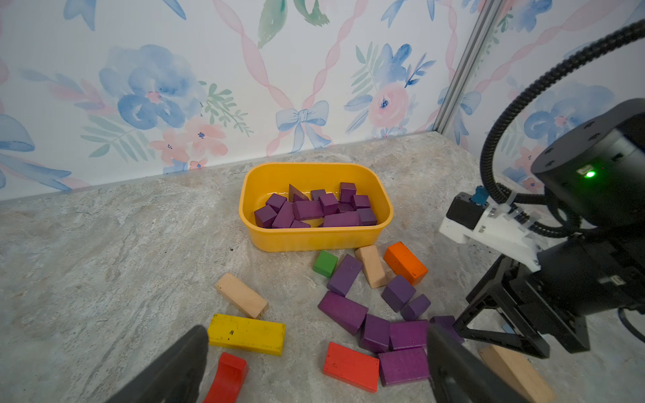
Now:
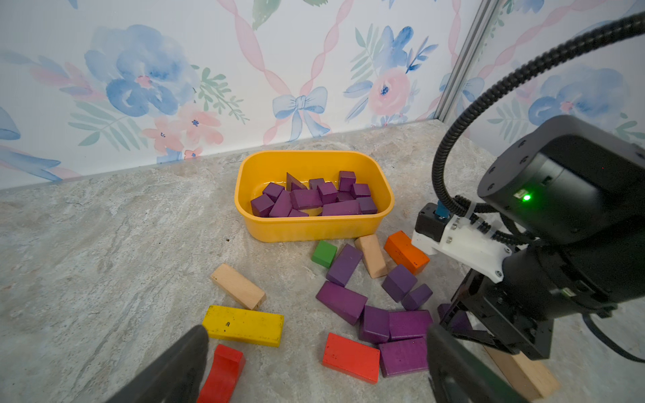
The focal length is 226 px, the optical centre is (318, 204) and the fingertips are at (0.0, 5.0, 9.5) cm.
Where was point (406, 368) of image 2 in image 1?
[405, 377]
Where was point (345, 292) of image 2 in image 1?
[345, 301]
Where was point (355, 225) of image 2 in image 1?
[356, 236]
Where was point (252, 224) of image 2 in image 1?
[256, 234]
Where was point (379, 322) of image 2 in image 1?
[380, 331]
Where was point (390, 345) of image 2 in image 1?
[390, 354]
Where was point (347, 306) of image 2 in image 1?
[348, 315]
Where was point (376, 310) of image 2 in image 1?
[376, 320]
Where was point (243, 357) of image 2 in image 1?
[246, 365]
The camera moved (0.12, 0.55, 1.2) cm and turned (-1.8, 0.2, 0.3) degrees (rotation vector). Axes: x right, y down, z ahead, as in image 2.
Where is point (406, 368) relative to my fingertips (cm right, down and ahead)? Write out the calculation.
In image 1: (405, 377)
Lens distortion: small
Without the rotation = (405, 377) rotated by (1.8, -0.2, -0.3) degrees = (403, 365)
Parallax in x = 403 - 406 = -3 px, too small to triangulate
Depth by eye ≈ 24.7 cm
Right of the camera ≈ 9.7 cm
Down from the camera ≈ 16.8 cm
From the fingertips = (right, down, depth) - fingertips = (9.7, 16.8, 24.7) - (0.0, 5.0, 9.5) = (9.7, 11.8, 15.2) cm
Would the fingertips close on that exact spot? no
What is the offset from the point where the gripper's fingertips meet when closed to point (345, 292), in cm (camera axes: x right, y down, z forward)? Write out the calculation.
In image 1: (345, 301)
Lens distortion: small
Without the rotation = (345, 301) rotated by (1.8, -0.2, -0.3) degrees = (344, 293)
Parallax in x = 344 - 345 = -1 px, too small to triangulate
Depth by eye ≈ 29.6 cm
Right of the camera ≈ 3.5 cm
Down from the camera ≈ 10.7 cm
From the fingertips = (right, down, depth) - fingertips = (3.5, 10.7, 29.6) - (0.0, 5.0, 9.5) = (3.5, 5.7, 20.1) cm
Would the fingertips close on that exact spot? no
